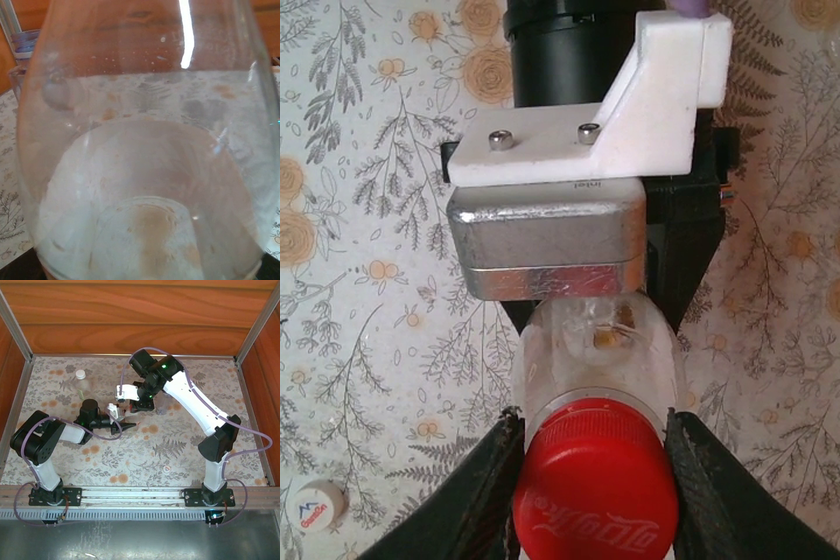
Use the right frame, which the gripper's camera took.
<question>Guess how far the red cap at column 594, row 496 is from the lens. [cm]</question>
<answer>It's roughly 7.8 cm from the lens.</answer>
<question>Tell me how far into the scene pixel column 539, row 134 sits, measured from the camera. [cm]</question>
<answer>Estimated at 10.5 cm.</answer>
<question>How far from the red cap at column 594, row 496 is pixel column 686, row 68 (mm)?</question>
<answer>Close to 78 mm.</answer>
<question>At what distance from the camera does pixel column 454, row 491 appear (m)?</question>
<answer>Around 0.062 m.</answer>
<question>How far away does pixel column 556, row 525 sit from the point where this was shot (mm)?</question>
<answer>Approximately 79 mm.</answer>
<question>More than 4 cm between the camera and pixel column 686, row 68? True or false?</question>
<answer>true</answer>
